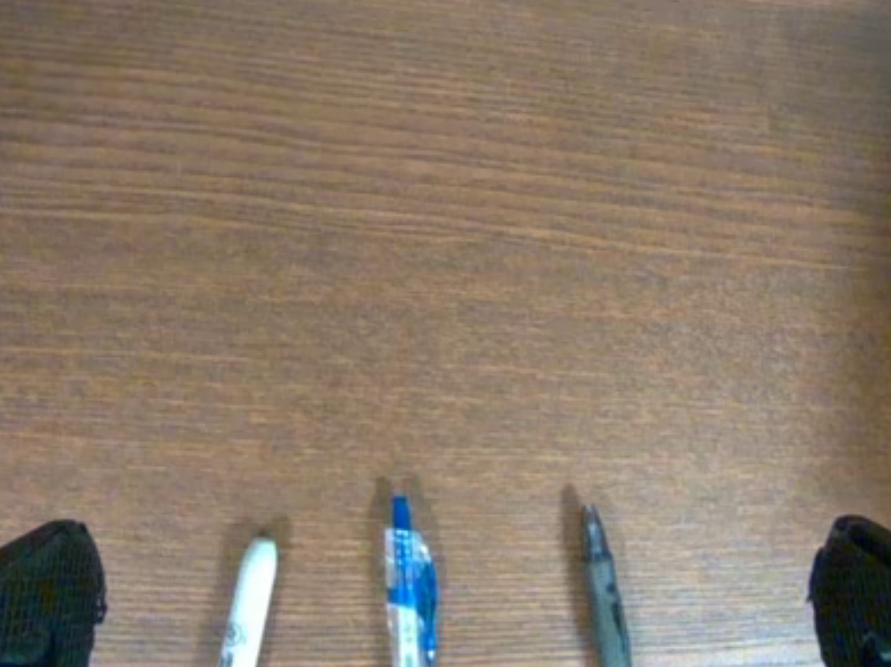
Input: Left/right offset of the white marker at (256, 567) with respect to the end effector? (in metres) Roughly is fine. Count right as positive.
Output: -0.07
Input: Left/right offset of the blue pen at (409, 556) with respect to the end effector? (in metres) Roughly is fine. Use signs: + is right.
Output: -0.02
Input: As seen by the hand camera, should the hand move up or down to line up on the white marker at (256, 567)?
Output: down
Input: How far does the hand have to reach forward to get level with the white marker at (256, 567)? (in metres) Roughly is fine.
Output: 0.10
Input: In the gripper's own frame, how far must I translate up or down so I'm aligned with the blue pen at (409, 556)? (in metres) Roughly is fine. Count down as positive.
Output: 0.11
